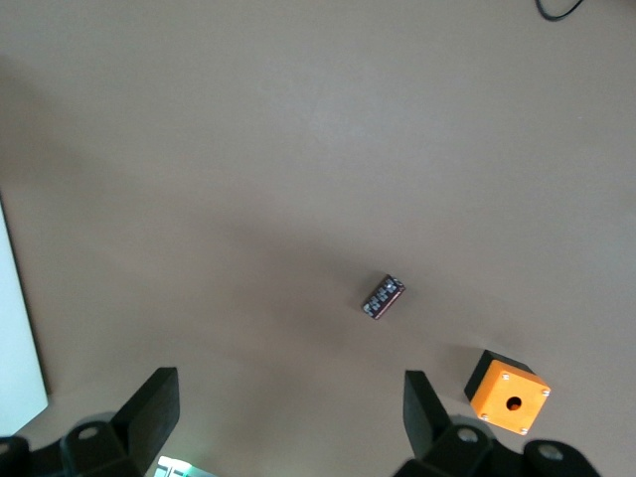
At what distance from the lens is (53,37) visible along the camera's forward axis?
0.519 meters

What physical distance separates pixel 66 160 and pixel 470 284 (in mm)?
610

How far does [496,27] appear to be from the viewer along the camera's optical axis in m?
0.493

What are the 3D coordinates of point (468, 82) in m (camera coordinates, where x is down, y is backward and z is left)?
(-0.208, -0.506, -0.196)

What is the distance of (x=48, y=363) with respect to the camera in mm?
607

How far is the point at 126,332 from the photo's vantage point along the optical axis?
59.2 centimetres

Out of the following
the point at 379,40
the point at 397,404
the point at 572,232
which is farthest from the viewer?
the point at 397,404

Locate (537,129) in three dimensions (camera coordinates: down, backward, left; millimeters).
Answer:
(-149, -513, -291)

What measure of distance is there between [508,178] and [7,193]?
0.721 m

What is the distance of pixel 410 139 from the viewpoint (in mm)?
522

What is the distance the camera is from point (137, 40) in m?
0.515

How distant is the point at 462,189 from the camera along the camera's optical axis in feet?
1.743

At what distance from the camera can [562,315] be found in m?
0.557

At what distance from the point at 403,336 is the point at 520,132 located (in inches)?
12.92

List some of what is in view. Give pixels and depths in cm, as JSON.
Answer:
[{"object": "orange box", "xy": [509, 396], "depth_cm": 51.6}]

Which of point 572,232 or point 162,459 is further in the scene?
point 162,459

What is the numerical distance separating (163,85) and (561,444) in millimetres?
572
